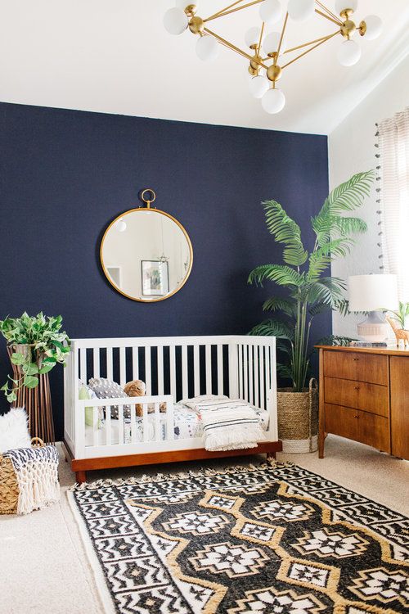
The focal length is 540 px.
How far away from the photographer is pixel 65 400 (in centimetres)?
358

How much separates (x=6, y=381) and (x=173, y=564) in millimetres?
2131

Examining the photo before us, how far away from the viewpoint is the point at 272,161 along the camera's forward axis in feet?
14.8

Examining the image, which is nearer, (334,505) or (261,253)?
(334,505)

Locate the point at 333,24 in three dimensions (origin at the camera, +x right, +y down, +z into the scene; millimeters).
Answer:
(781, -1707, 3295)

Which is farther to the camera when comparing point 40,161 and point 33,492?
point 40,161

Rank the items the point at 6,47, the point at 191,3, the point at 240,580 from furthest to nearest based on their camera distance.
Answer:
the point at 6,47
the point at 191,3
the point at 240,580

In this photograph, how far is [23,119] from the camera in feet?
12.6

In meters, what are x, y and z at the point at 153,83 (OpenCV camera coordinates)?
(-0.35, -1.53, 3.74)

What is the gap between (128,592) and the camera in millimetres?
1694

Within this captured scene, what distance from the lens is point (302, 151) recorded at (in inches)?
181

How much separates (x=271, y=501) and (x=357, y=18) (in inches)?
109

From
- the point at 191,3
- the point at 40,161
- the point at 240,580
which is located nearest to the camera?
the point at 240,580

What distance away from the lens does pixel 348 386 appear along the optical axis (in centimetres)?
322

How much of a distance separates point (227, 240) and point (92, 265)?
110cm

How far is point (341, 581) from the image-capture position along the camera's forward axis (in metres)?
1.74

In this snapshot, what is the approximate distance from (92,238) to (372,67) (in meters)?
2.32

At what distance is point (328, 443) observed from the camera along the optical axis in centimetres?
391

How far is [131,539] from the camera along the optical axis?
2131mm

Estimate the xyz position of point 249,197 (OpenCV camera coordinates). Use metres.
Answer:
(0.36, -0.89, 4.42)

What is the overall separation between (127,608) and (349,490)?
1452 millimetres

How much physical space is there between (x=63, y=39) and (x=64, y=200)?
109 centimetres

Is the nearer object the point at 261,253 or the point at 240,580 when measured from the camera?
the point at 240,580
